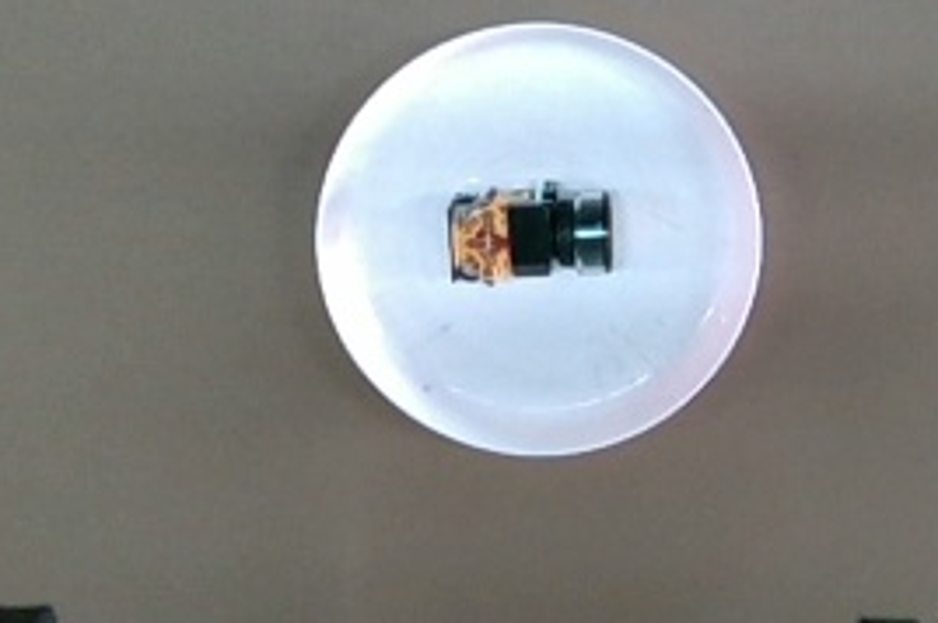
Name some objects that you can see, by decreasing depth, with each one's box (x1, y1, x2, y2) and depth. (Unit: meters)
- white plate: [315, 24, 763, 455]; 0.589 m
- small black orange bottle: [448, 182, 612, 284]; 0.551 m

